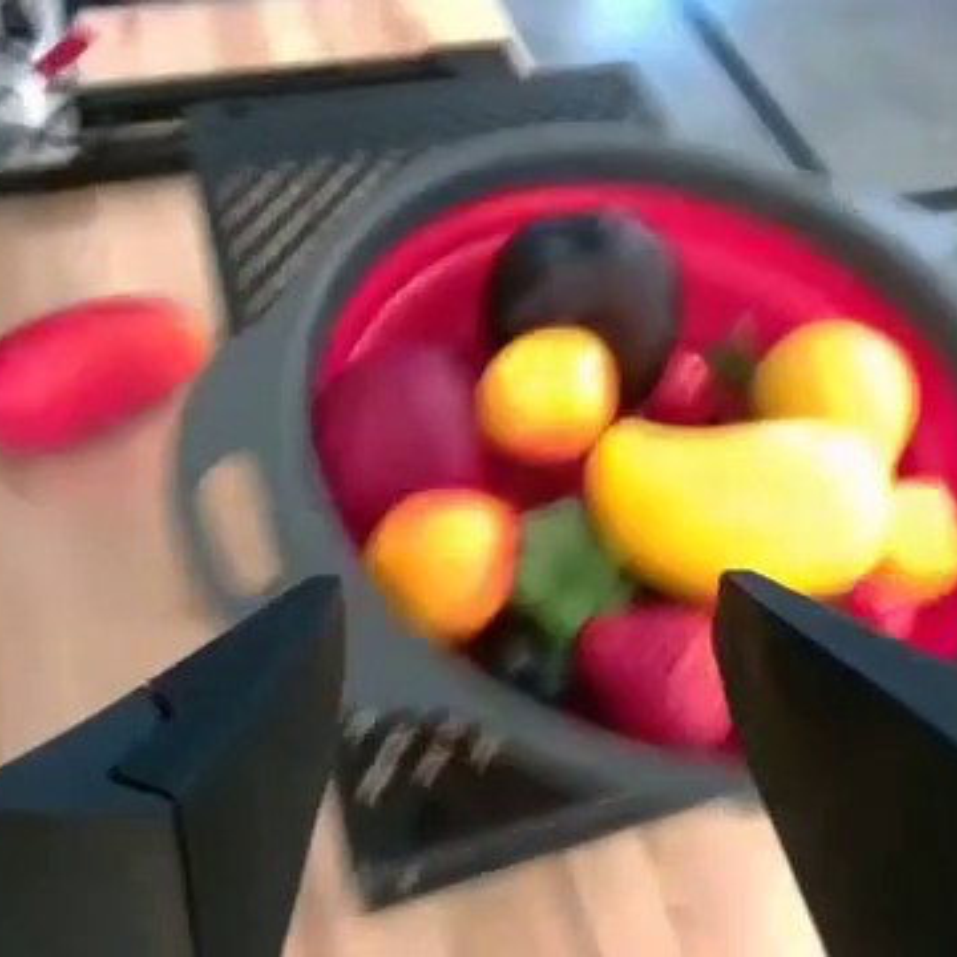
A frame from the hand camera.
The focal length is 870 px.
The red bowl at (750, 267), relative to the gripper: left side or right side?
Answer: right
